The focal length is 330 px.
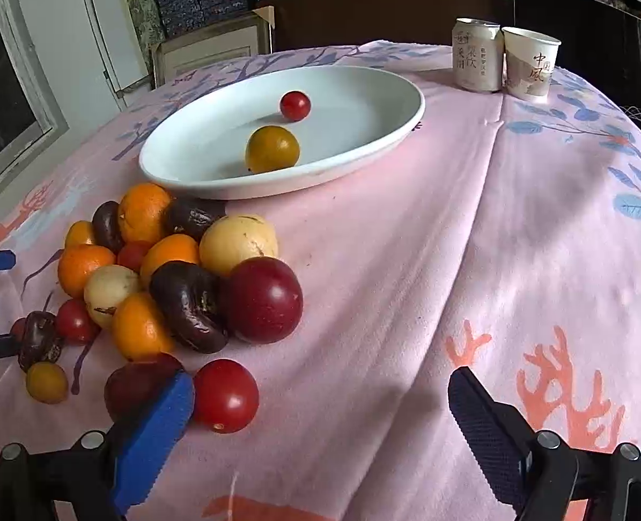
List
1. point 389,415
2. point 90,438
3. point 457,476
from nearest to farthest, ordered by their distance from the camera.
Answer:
point 90,438 → point 457,476 → point 389,415

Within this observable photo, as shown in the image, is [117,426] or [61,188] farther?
[61,188]

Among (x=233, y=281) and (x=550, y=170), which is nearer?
(x=233, y=281)

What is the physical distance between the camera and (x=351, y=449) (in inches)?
4.31

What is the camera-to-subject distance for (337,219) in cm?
20.4

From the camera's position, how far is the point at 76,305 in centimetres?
16.2

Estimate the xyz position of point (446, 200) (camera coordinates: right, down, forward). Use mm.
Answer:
(80, -39, 198)

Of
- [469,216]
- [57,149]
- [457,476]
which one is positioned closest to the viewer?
[457,476]

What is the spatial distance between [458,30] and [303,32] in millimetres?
968

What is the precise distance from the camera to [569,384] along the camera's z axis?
4.17 inches

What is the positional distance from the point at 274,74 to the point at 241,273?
32.0 centimetres

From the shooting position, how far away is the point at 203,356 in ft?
0.489

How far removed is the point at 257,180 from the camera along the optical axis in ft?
0.605

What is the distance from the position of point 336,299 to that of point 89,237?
0.185m

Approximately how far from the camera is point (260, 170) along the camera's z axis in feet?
0.705

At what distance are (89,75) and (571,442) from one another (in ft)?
5.578

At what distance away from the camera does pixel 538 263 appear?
0.150 m

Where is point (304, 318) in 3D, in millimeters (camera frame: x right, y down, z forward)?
(-7, 28, 157)

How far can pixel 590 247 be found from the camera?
0.148 metres

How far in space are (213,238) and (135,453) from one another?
4.68 inches

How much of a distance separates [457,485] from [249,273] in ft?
0.392

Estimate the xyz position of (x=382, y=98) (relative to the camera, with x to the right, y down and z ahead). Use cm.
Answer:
(6.0, -15.9, 29.3)

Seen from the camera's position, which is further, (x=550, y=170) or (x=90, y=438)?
(x=550, y=170)
